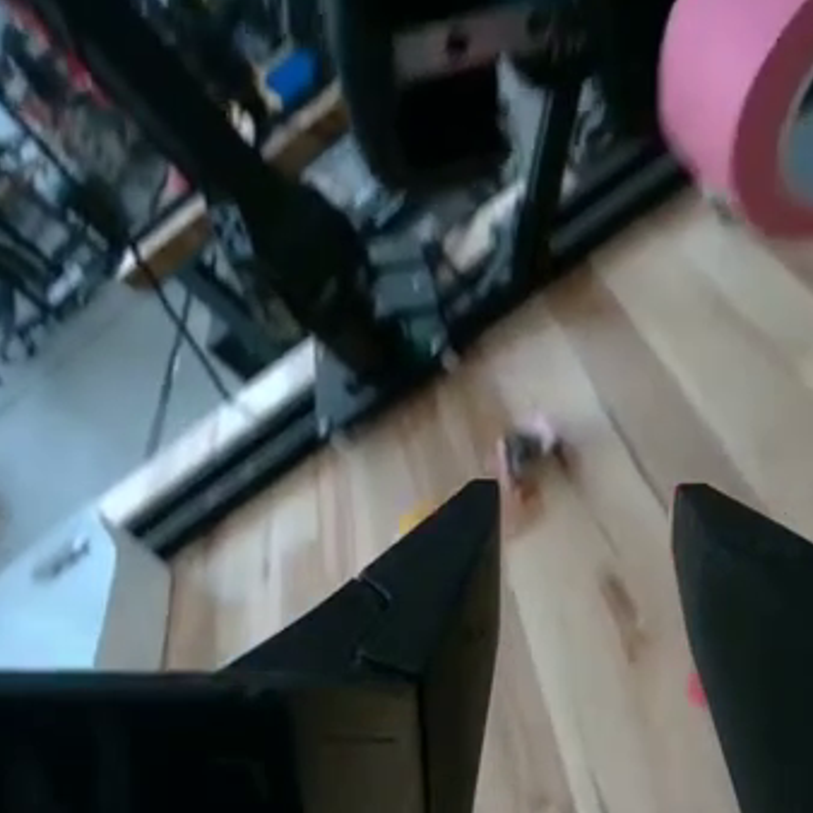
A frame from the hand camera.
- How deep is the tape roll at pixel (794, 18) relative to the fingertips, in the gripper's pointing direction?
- 2.7 centimetres.
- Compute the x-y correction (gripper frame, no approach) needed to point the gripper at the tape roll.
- 2.9 centimetres right; 6.8 centimetres up.
